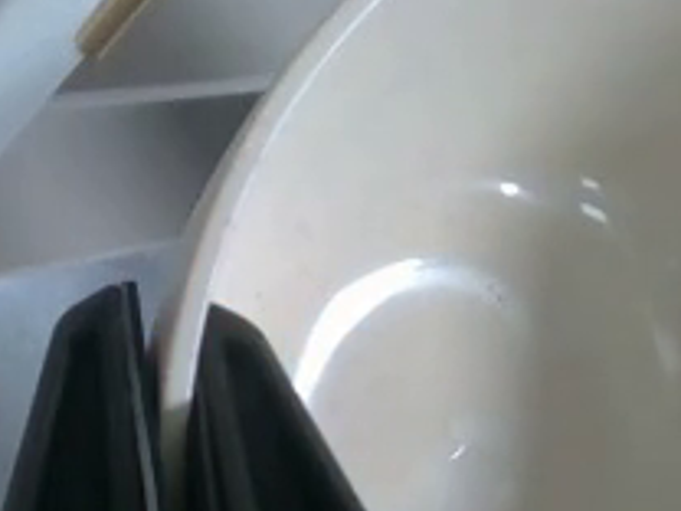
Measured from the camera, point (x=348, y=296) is 17.1 centimeters away.
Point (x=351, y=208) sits 16.2 centimeters from the camera.
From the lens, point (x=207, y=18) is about 56.6 centimeters away.
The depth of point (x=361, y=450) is 17.2 centimeters.
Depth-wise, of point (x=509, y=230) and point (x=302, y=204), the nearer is point (x=302, y=204).
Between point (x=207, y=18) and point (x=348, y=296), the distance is 42.1 centimeters.
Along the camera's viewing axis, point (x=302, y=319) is 16.5 centimeters out.
